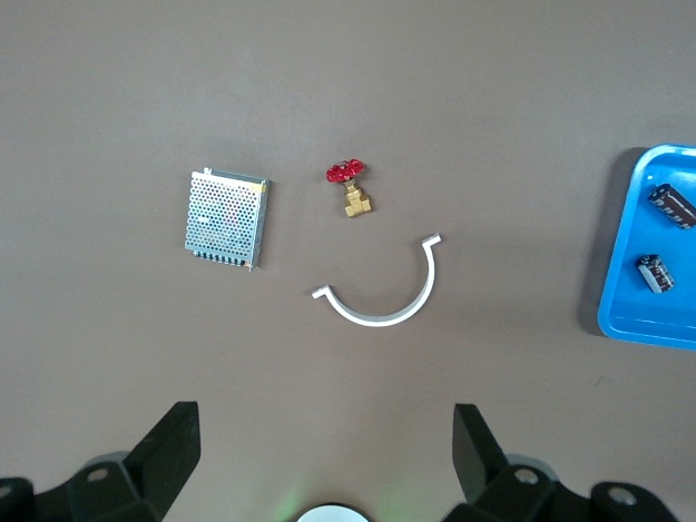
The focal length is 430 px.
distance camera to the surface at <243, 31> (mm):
585
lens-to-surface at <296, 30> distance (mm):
578
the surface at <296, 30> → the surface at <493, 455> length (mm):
598
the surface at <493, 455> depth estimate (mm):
115
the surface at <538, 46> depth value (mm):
553
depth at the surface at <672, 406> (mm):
627
